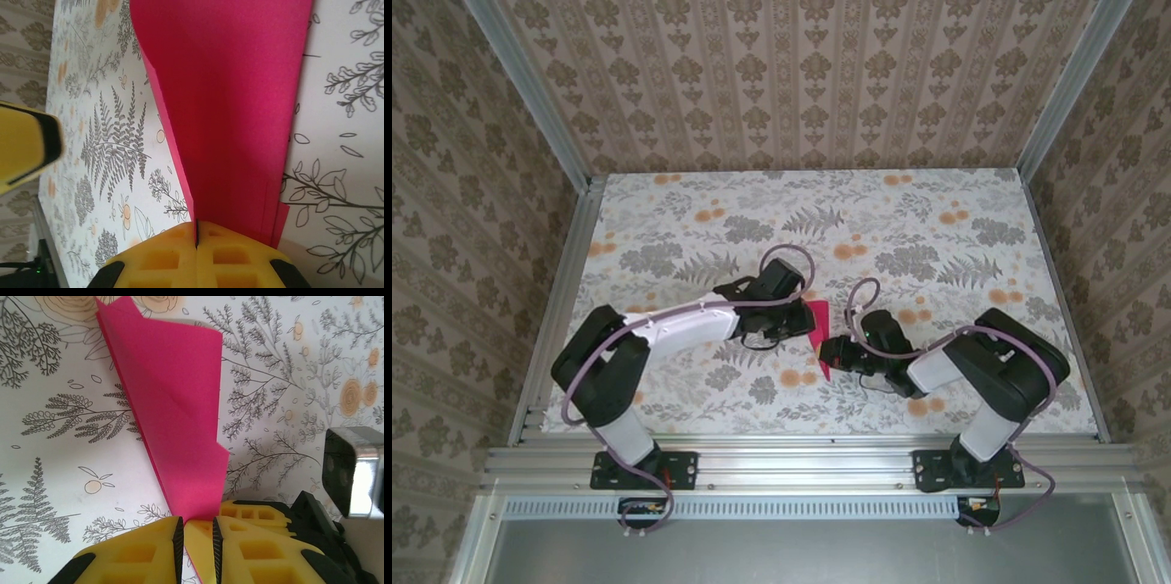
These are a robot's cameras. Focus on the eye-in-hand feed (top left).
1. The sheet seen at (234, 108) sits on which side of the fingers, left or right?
right
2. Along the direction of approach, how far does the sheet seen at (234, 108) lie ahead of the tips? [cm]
1.6 cm
